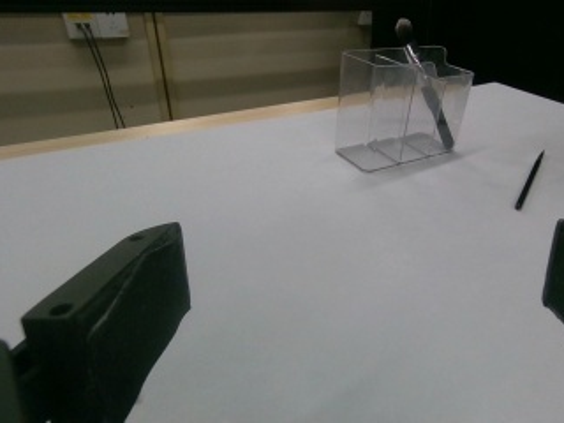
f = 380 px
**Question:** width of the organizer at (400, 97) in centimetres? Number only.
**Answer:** 13

